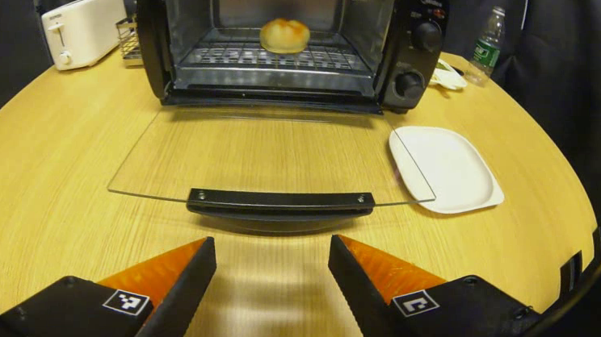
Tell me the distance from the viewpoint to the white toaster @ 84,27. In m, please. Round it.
~0.27 m

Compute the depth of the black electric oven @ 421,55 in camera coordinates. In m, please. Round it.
~0.24 m

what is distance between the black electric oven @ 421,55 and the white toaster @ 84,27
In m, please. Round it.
~0.55 m

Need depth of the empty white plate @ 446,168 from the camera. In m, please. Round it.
~0.27 m

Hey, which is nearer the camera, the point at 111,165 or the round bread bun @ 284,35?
the point at 111,165

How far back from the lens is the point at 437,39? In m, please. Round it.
~0.21 m

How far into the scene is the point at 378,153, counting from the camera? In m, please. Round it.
~0.28 m

